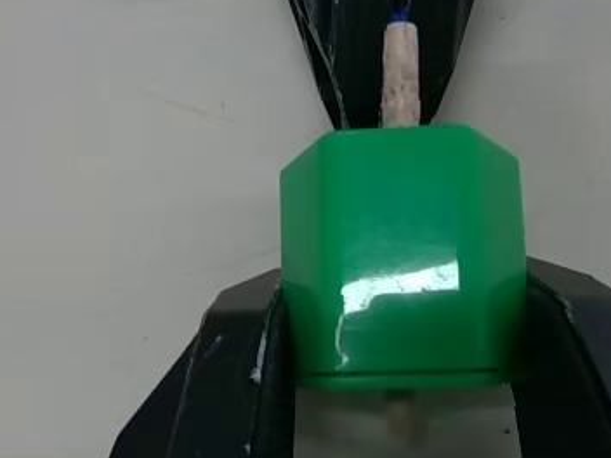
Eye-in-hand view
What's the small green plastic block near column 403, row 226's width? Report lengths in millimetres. 31 mm
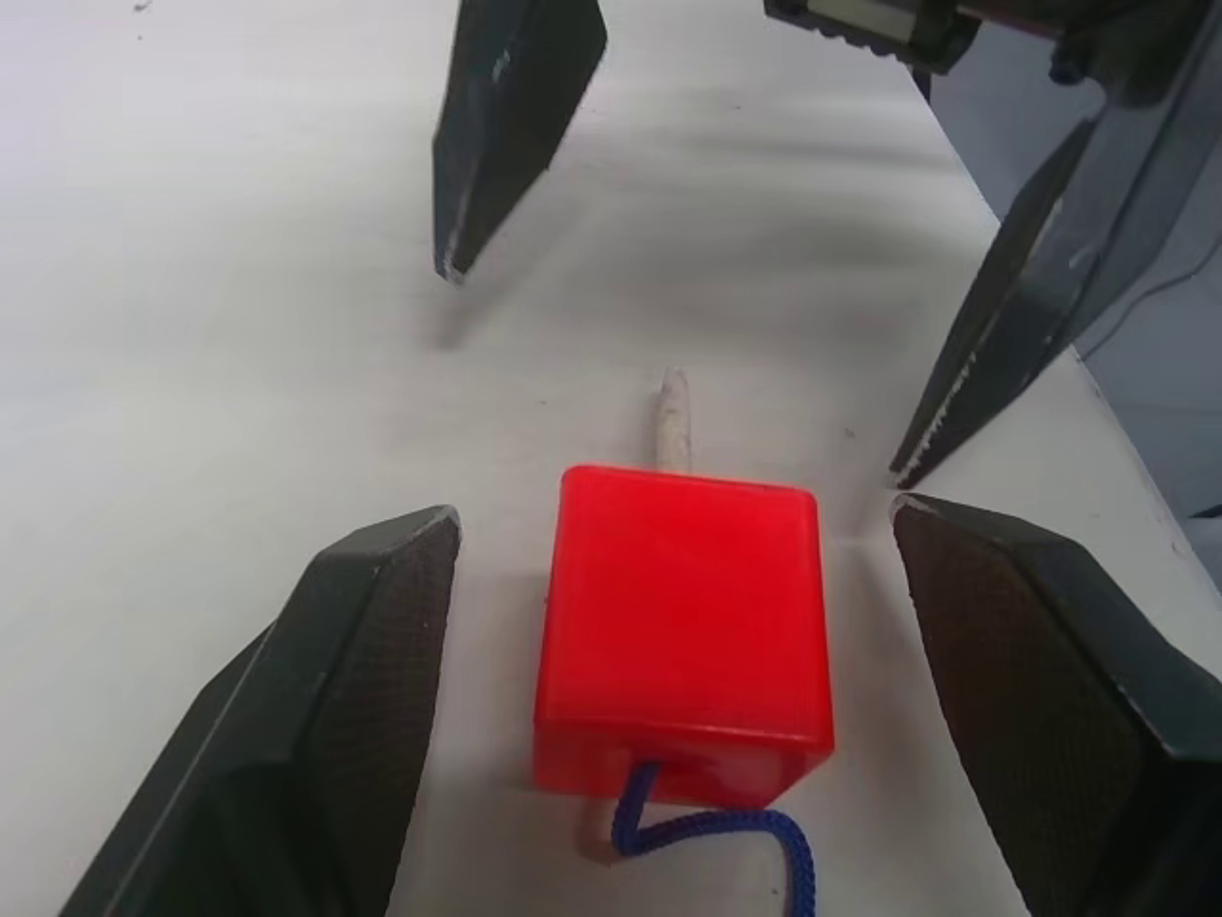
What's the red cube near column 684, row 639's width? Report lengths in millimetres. 29 mm
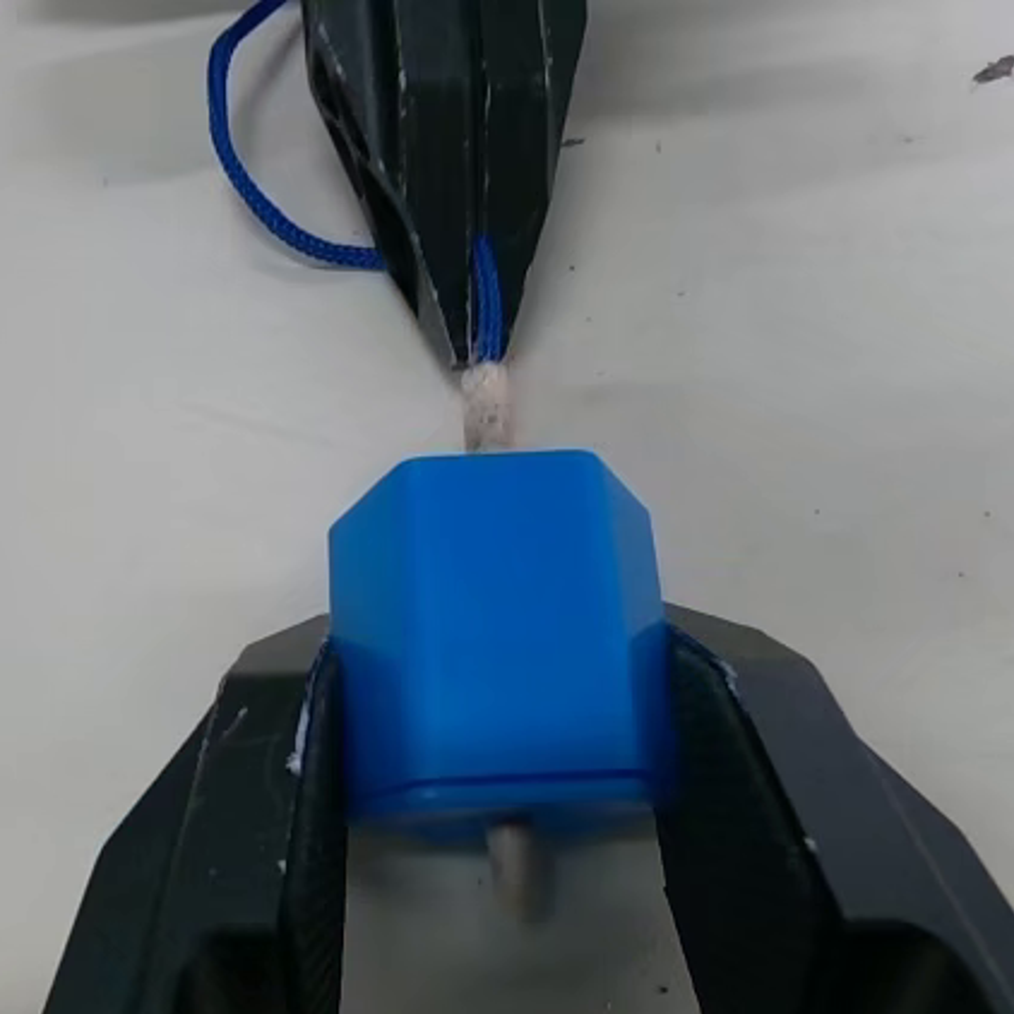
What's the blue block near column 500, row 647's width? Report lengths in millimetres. 30 mm
